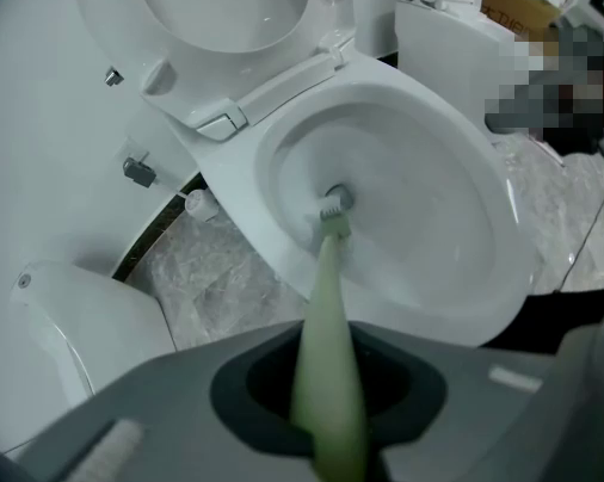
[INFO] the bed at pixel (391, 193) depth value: Not found.
[INFO] pixel of the handle: (327, 333)
